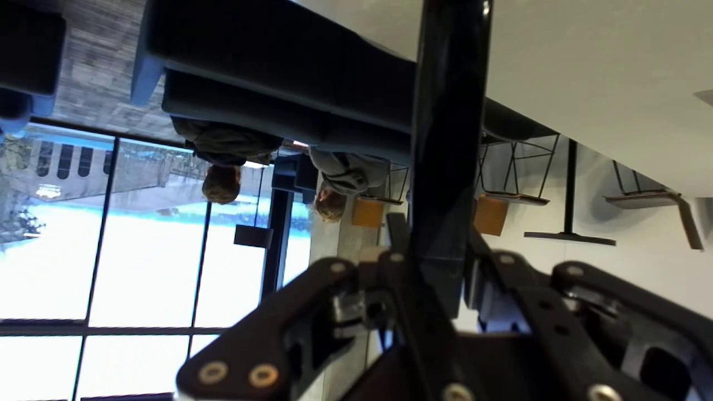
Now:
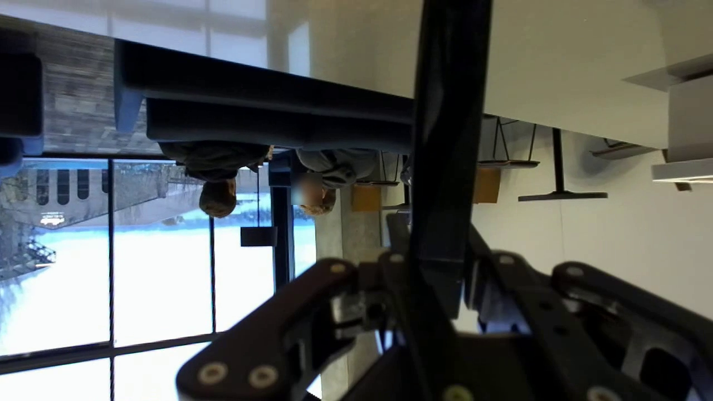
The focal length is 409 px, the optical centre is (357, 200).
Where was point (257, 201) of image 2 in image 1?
[256, 204]
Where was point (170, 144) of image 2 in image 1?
[183, 120]
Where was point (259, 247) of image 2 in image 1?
[252, 247]
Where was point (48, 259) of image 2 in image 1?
[37, 231]
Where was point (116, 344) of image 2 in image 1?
[90, 323]
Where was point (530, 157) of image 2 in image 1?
[540, 194]
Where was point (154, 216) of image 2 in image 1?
[150, 204]
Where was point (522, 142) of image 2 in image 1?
[534, 179]
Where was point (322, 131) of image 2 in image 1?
[339, 132]
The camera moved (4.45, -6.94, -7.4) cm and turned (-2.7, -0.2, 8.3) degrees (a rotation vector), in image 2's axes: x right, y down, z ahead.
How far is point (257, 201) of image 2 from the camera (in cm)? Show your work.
Same point in image 1: (256, 204)
Lens distortion: small
With the camera's turn undone = (256, 204) rotated by (2.7, 0.2, -8.3) degrees = (258, 199)
Disparity in y = 199 - 201 = -2 px, too small to triangulate
Depth by eye ≈ 655.6 cm
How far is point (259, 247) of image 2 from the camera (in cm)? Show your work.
Same point in image 1: (252, 247)
Lens distortion: small
With the camera's turn undone = (252, 247) rotated by (2.7, 0.2, -8.3) degrees = (260, 242)
Disparity in y = 242 - 247 = -5 px, too small to triangulate
Depth by eye ≈ 644.8 cm
